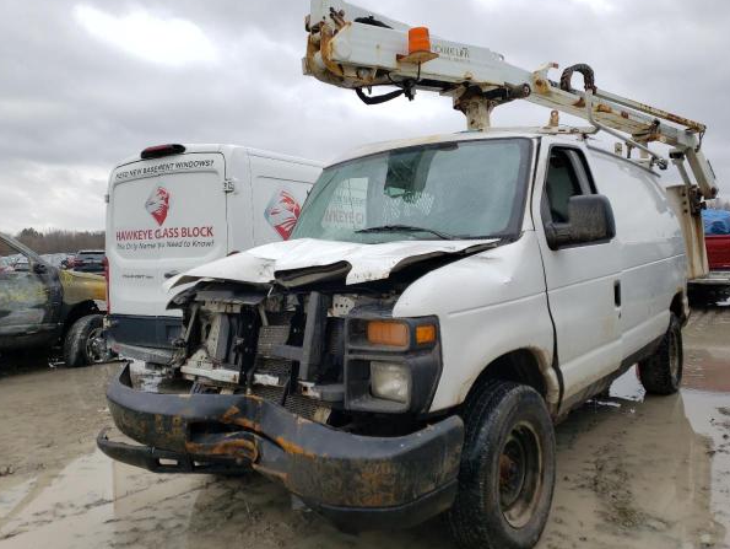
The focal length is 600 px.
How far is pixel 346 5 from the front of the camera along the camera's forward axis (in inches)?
186

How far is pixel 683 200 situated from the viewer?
7296mm

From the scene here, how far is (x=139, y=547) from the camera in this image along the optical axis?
3086 mm

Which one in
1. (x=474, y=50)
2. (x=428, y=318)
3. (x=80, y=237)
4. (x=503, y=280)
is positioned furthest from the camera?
(x=80, y=237)

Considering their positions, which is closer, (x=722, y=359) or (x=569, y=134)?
(x=569, y=134)

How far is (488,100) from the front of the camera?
5.86 m

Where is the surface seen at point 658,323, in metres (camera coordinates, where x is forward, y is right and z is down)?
(5.07, 2.45, 0.41)

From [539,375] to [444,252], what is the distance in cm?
98

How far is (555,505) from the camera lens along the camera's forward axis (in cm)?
349

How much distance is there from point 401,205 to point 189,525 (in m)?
2.16

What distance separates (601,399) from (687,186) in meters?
3.23

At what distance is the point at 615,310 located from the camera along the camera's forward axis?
13.2 feet

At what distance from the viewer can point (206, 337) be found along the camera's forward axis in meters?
3.19

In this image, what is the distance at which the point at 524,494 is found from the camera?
3014 millimetres

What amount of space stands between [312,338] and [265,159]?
388 centimetres

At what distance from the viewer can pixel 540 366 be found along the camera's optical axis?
3.22m

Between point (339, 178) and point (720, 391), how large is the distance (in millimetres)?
4509

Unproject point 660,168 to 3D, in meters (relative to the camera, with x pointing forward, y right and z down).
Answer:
(5.97, 2.91, -1.04)

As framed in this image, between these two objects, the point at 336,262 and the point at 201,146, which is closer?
the point at 336,262

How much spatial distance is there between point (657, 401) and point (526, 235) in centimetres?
346

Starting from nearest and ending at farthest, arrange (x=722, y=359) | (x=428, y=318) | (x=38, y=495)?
(x=428, y=318), (x=38, y=495), (x=722, y=359)

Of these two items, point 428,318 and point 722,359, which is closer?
point 428,318

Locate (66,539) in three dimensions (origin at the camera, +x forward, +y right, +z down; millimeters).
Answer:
(3185, -1579, 1403)
